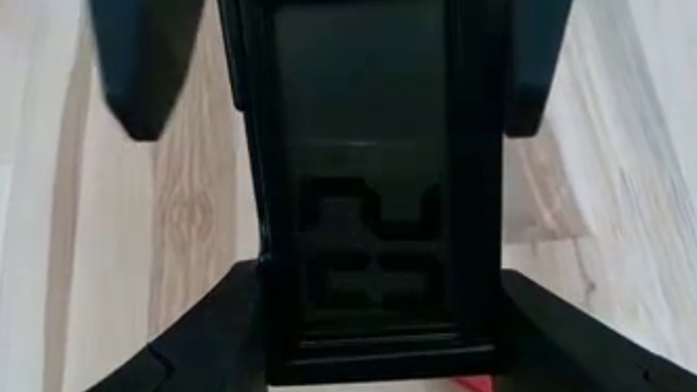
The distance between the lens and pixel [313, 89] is 4 inches.
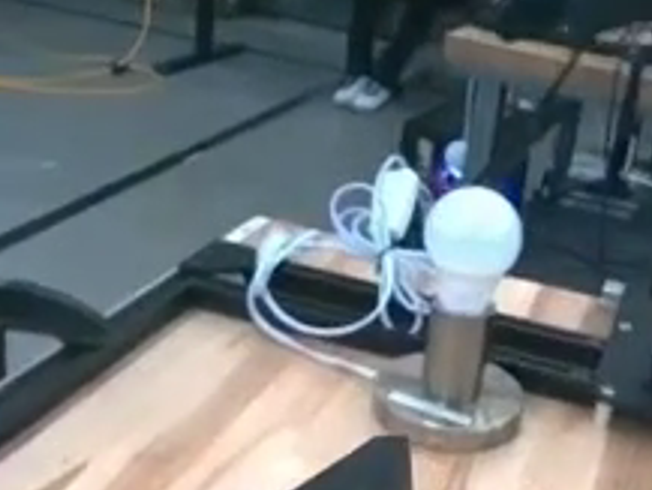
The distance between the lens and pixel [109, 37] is 213 inches.
